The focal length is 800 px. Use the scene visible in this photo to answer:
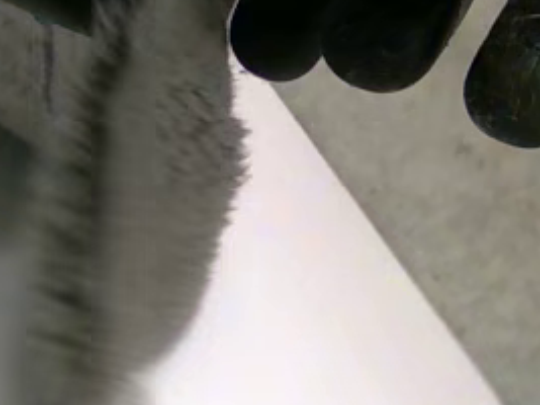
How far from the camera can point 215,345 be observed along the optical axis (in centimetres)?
41.9

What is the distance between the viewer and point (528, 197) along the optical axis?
673 millimetres

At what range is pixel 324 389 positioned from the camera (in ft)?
1.583

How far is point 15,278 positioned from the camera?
1.096 feet

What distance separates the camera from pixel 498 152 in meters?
0.671

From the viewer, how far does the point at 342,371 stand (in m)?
0.514

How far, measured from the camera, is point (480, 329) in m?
0.718

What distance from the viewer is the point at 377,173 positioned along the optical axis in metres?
0.710

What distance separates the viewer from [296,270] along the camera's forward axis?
543mm
